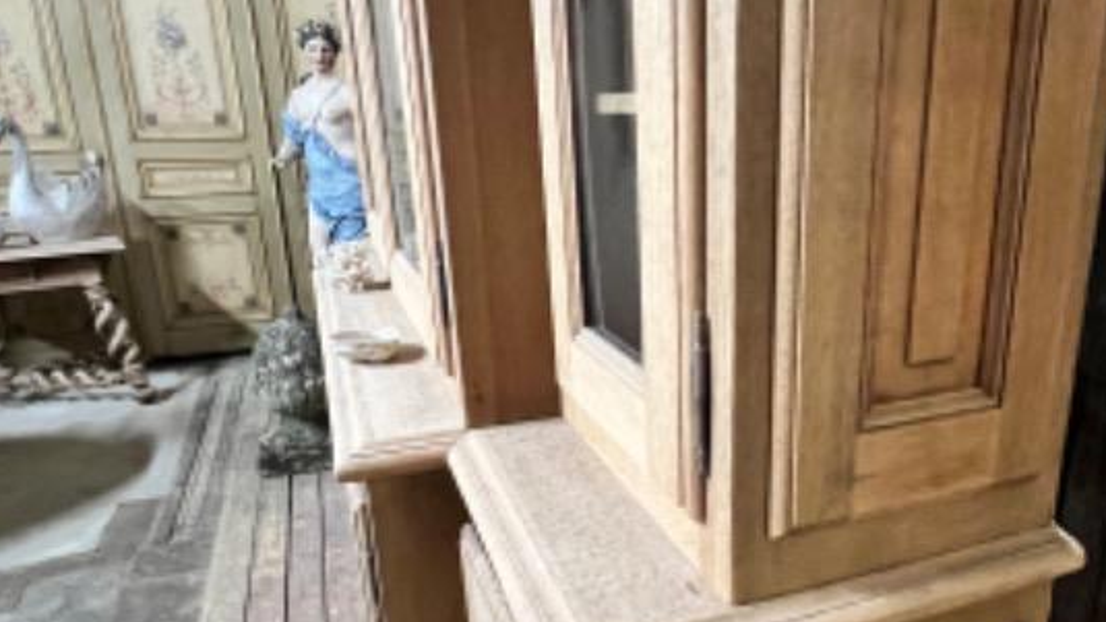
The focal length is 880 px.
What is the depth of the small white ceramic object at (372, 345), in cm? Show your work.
Edges: (333, 344), (423, 353)
True size ≈ 13.1 cm
Size in the image = √((423 - 333)² + (353 - 344)²) = 90 px
Distance from the camera = focal length · true size / size in the image = 880 · 13.1 / 90 = 128.1 cm
